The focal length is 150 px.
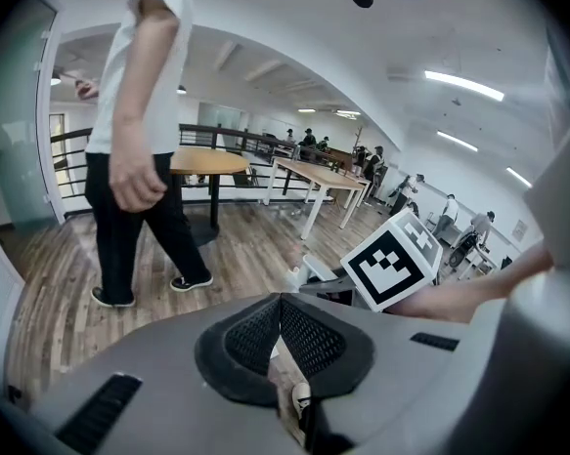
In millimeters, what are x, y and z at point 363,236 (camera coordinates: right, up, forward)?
(1271, -158, 2268)

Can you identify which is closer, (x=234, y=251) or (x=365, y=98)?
(x=234, y=251)

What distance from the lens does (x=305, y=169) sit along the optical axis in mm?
1636

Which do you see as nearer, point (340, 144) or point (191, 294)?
point (191, 294)

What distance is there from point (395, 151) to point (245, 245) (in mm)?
5969

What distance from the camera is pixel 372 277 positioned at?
0.418ft

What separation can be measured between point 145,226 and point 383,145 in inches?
269.46

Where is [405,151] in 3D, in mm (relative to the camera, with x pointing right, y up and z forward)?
(4234, 2593, 4028)

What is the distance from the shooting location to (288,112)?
5.255 metres

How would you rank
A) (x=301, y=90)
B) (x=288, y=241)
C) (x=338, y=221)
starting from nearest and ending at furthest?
(x=288, y=241) < (x=338, y=221) < (x=301, y=90)

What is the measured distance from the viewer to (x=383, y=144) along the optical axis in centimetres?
451.7

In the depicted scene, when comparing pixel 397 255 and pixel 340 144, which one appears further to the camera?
pixel 340 144

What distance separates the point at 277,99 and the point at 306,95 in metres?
1.465

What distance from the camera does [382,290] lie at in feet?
0.394

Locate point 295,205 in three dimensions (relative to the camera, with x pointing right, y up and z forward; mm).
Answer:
(186, 378, 2522)

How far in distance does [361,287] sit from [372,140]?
261.95 inches

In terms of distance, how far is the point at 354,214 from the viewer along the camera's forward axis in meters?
3.078

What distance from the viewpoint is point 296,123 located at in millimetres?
5395

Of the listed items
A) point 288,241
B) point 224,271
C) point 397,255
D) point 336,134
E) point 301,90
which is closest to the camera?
point 397,255

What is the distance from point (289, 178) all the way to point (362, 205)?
2.593m

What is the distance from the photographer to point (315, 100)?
175.89 inches

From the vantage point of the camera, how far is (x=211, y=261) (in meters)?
1.124

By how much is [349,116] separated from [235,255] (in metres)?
5.997
